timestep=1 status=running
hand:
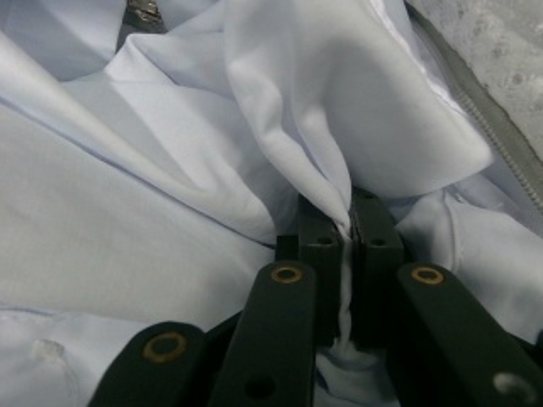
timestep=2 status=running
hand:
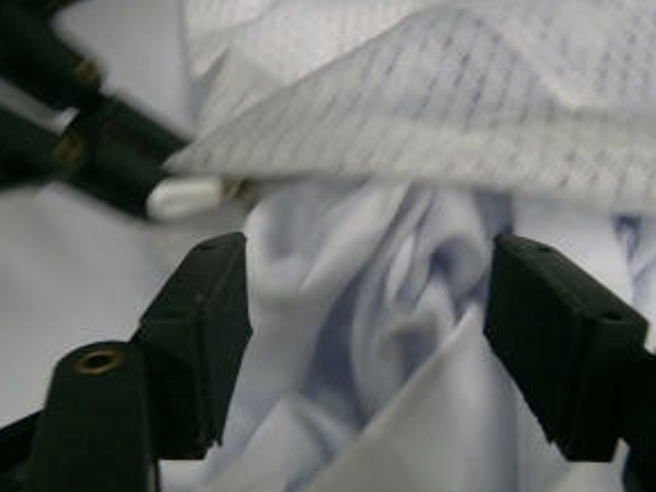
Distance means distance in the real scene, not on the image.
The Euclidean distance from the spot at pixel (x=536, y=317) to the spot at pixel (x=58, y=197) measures 19.4 cm.
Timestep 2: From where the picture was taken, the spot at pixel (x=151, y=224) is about 14.6 cm away.
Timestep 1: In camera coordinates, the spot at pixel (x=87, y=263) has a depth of 9.9 cm.
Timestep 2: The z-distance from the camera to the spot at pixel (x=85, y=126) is 13.5 cm.
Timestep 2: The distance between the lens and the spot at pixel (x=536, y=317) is 8.4 cm.
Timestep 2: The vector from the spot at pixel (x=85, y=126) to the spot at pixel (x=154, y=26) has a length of 12.8 cm.
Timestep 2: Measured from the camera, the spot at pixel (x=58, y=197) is 20.5 cm away.
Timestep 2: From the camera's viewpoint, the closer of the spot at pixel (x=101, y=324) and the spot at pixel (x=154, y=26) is the spot at pixel (x=101, y=324).
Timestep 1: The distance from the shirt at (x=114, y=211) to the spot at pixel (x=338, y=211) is 6.0 cm.
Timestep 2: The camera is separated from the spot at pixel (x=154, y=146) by 14.0 cm.
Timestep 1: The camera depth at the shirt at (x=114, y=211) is 10.3 cm.
